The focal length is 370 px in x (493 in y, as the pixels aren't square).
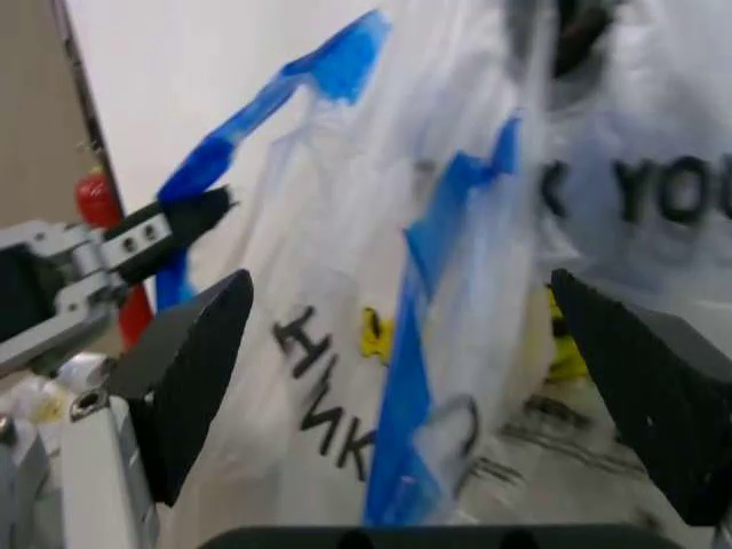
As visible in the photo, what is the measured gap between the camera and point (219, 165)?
193 mm

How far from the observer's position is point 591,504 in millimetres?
299

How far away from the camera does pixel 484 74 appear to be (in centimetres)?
28.2

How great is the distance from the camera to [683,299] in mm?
234

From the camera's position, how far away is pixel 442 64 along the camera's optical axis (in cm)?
32.2

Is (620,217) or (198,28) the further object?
(198,28)

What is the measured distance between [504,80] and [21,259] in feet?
0.950

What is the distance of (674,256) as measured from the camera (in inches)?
9.12

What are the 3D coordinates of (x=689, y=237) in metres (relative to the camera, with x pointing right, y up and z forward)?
(0.201, 0.017, 0.226)

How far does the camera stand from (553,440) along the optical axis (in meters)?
0.304

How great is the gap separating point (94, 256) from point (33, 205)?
1977mm

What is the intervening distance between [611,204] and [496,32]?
0.403 feet

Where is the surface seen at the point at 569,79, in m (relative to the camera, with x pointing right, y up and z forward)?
(0.137, 0.098, 0.245)

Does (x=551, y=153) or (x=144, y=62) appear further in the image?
(x=144, y=62)

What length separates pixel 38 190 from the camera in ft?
5.273

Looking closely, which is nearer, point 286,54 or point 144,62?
point 286,54

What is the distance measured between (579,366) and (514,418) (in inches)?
2.69
